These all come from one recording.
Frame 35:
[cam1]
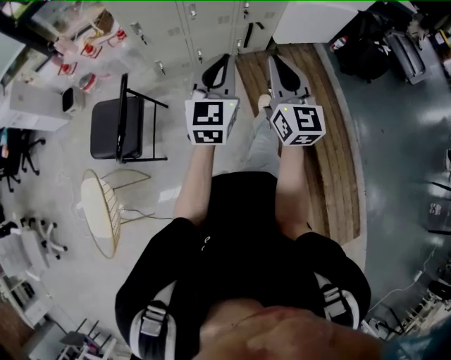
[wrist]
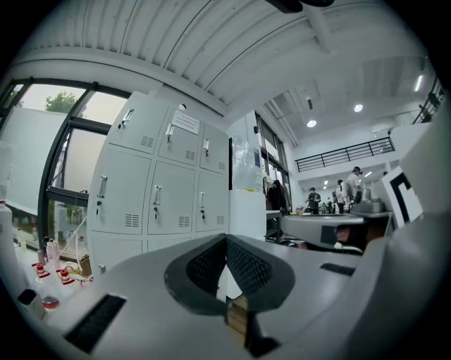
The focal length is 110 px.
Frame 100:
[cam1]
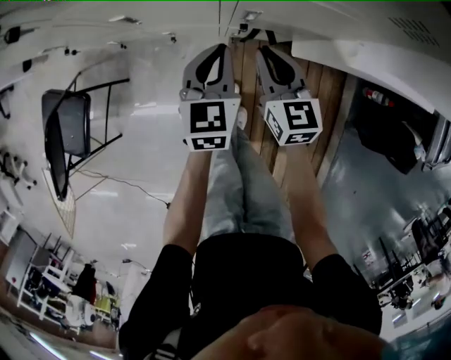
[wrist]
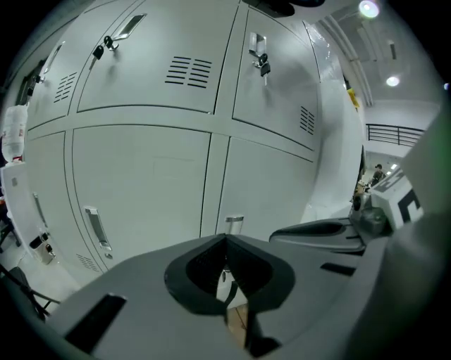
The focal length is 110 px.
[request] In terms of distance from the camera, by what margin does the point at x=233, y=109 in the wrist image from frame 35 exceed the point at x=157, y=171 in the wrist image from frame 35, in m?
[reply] 1.14 metres
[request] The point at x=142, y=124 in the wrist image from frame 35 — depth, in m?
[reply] 0.55 metres
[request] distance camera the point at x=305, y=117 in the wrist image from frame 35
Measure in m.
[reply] 4.99 metres
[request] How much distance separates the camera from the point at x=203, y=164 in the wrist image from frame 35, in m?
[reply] 0.83 metres
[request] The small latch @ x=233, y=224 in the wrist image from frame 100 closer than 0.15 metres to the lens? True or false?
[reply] false
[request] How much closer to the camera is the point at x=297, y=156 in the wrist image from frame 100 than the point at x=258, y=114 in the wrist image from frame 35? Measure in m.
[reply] 4.49 metres
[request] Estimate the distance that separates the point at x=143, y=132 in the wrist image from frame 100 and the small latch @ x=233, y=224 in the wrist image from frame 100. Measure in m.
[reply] 0.24 metres
